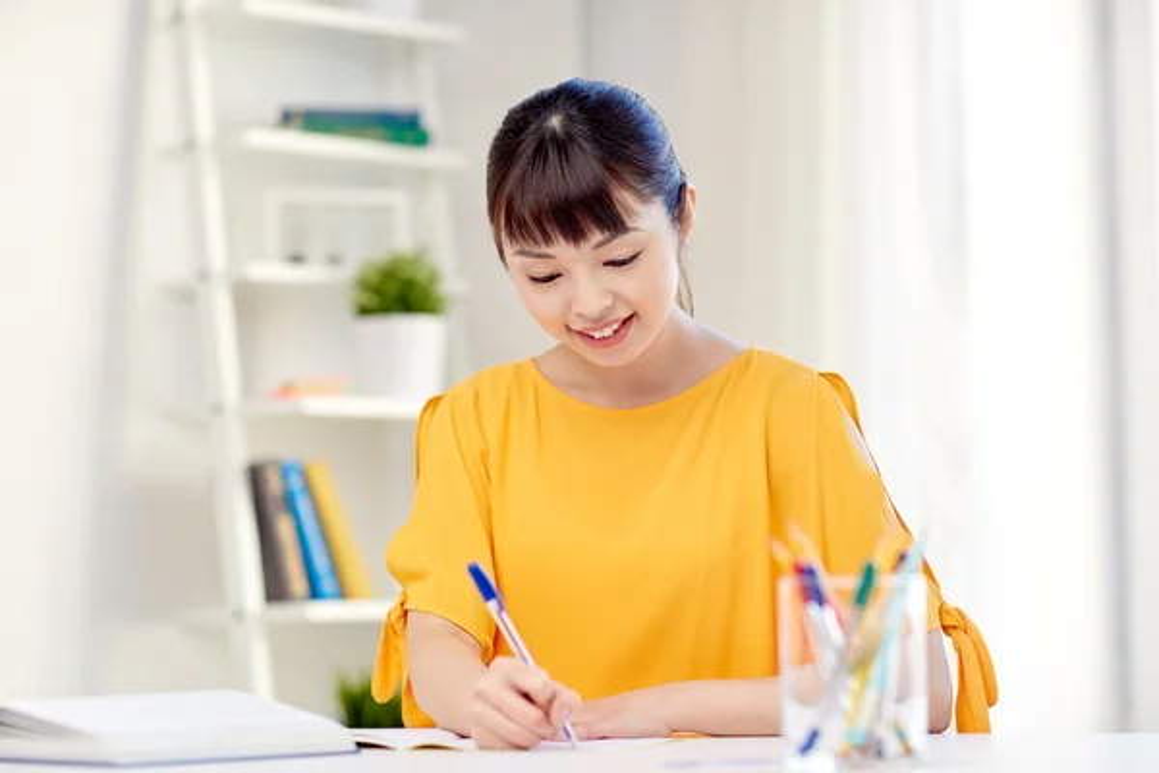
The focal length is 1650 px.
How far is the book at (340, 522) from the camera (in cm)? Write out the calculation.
Edge pixels: (314, 460), (361, 599)
Real size ≈ 26.5 cm
Size in the image = √((361 − 314)² + (599 − 460)²) = 147 px
Distance from the camera = focal length × real size / size in the image = 1650 × 26.5 / 147 = 297.4 cm
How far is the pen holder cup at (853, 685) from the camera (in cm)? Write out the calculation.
Edge pixels: (834, 579), (834, 772)
Real size ≈ 10.8 cm
Size in the image = 772 − 579 = 193 px
Distance from the camera = focal length × real size / size in the image = 1650 × 10.8 / 193 = 92.3 cm
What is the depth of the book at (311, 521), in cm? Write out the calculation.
Edge pixels: (291, 459), (328, 599)
Real size ≈ 26.0 cm
Size in the image = √((328 − 291)² + (599 − 459)²) = 145 px
Distance from the camera = focal length × real size / size in the image = 1650 × 26.0 / 145 = 295.9 cm
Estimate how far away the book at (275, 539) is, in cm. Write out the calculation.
Edge pixels: (269, 460), (289, 600)
Real size ≈ 25.2 cm
Size in the image = √((289 − 269)² + (600 − 460)²) = 141 px
Distance from the camera = focal length × real size / size in the image = 1650 × 25.2 / 141 = 294.9 cm
